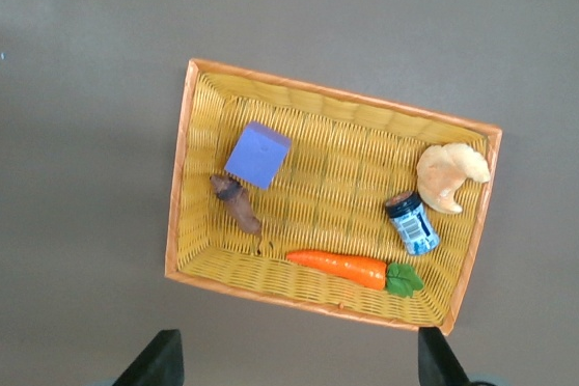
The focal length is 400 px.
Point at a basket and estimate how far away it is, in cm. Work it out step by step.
Pixel: (359, 144)
Endpoints: (175, 168), (481, 236)
Size in pixels = sqrt((481 - 175)^2 + (236 - 168)^2) = 313 px
True size: about 39.3 cm
Distance = focal length * true size / size in pixels = 400 * 39.3 / 313 = 50.2 cm
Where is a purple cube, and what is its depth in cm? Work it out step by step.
Pixel: (259, 152)
Endpoints: (245, 179), (271, 130)
Size in pixels = sqrt((271 - 245)^2 + (179 - 130)^2) = 55 px
True size: about 7.1 cm
Distance = focal length * true size / size in pixels = 400 * 7.1 / 55 = 51.6 cm
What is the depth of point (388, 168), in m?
0.557
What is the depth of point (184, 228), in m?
0.518
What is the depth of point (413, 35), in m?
0.531
